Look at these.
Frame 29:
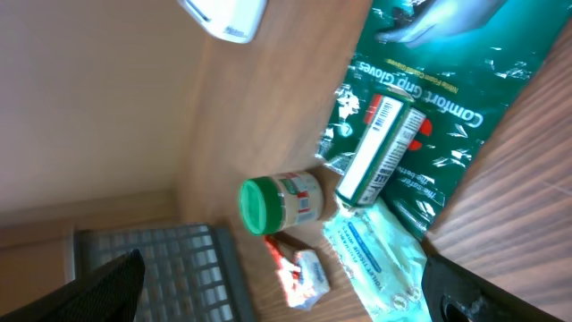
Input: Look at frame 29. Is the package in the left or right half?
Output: right
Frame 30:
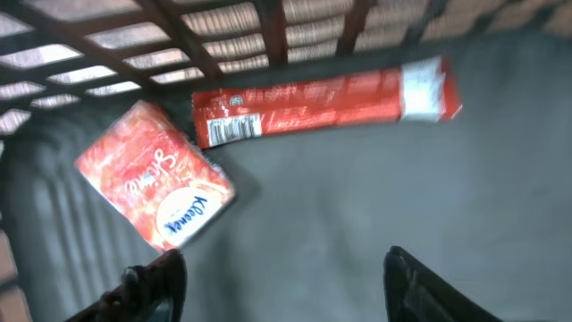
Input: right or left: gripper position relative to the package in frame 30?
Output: right
